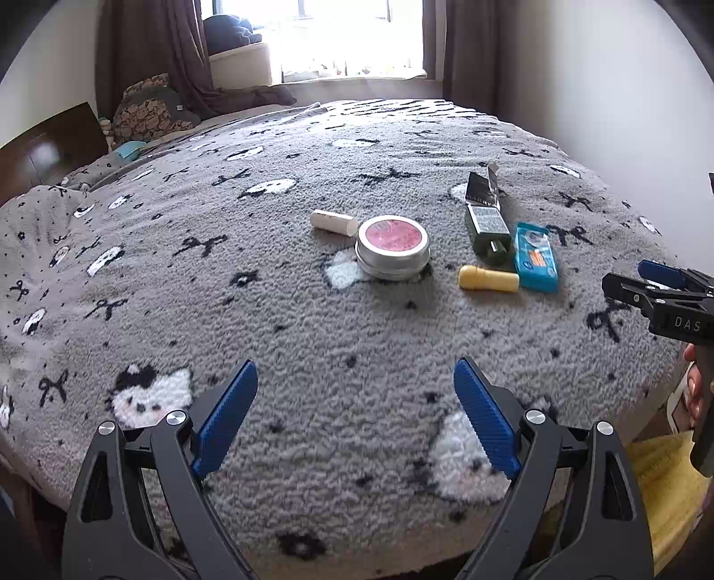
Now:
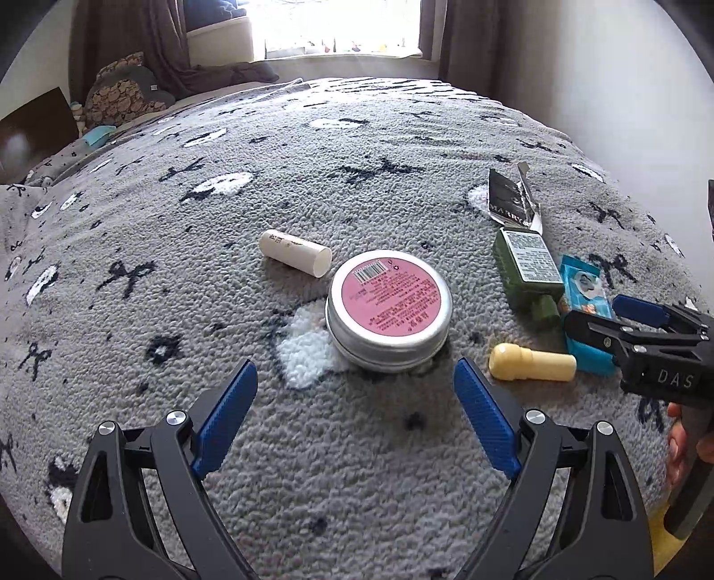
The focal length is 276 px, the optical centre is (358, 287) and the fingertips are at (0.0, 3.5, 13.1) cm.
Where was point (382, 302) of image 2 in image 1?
[388, 238]
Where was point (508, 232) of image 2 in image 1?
[473, 207]
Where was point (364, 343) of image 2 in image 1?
[379, 256]
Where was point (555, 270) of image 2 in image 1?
[505, 227]
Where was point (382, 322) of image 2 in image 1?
[389, 246]
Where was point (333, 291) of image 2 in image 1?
[360, 234]
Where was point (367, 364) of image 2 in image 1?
[381, 274]
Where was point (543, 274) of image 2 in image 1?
[494, 228]
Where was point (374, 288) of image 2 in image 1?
[383, 232]
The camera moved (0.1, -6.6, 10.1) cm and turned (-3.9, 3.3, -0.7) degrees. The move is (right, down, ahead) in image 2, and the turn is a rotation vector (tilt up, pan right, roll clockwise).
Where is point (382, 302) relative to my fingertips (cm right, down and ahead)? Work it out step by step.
Match in image 1: (388, 238)
Lens distortion: small
Without the rotation = (388, 238) rotated by (3.9, -3.3, 0.7) degrees = (373, 219)
Parallax in y = 219 − 302 = -83 px
Pixels from centre = 219 − 287 = -68 px
Depth = (focal length × move down − pixels from centre × move ahead) ÷ parallax = (276 × (-6.6) − (-68) × 10.1) ÷ (-83) = (-1821.6 − (-686.8)) ÷ (-83) = -1134.8 ÷ (-83) = 13.7 cm
Right of the camera = (x − centre x) × depth ÷ focal length = (382 − 358) × 13.7 ÷ 276 = 1.2 cm
Down from the camera = (y − centre y) × depth ÷ focal length = (302 − 287) × 13.7 ÷ 276 = 0.7 cm
From the fingertips = (right, down, depth) − fingertips = (1.2, 0.7, 13.7) − (0.0, 3.5, 13.1) = (1.2, -2.8, 0.6) cm
If I closed now, would that point be between the fingertips? no
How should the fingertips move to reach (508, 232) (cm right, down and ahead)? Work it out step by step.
Match in image 1: (473, 207)
Lens distortion: too large to triangulate
Depth ≈ 18.1 cm
Right of the camera ≈ 11.3 cm
Down from the camera ≈ -4.1 cm
From the fingertips = (right, down, depth) − fingertips = (11.3, -4.1, 18.1) − (0.0, 3.5, 13.1) = (11.3, -7.6, 5.0) cm
If I closed now, would that point be between the fingertips? no
